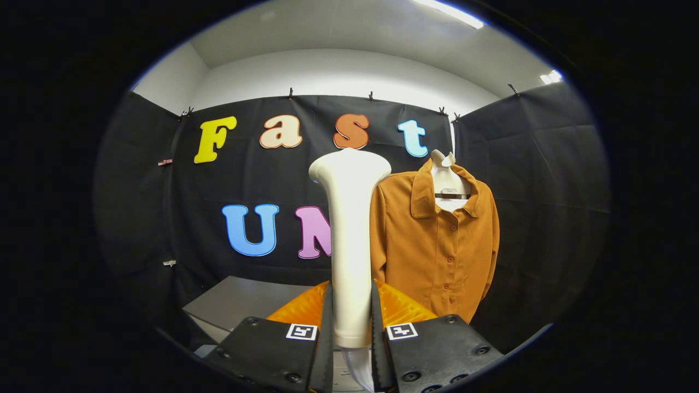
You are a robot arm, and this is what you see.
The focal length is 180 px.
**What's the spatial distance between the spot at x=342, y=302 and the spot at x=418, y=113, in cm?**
About 136.3 centimeters

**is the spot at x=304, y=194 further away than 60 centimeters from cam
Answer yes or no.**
Yes

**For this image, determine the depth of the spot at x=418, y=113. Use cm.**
About 107.7 centimeters

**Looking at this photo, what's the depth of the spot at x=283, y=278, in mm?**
About 870 millimeters

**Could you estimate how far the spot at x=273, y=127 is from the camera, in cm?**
About 86.7 centimeters

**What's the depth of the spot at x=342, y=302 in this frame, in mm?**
About 107 millimeters

